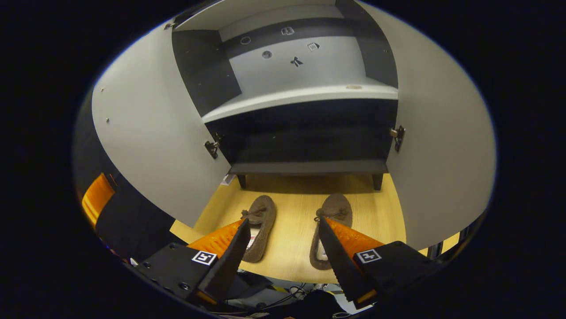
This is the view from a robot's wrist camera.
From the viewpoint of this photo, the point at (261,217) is 328 millimeters away.
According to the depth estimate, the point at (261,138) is 556 millimeters from the camera.
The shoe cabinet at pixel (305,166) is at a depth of 370 millimeters.
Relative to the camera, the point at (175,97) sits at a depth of 211 millimeters.
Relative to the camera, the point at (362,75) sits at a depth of 353 millimeters.
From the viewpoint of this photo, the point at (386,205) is 322 millimeters away.
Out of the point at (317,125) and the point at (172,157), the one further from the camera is the point at (317,125).
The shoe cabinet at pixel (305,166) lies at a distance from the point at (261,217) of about 189 millimeters.
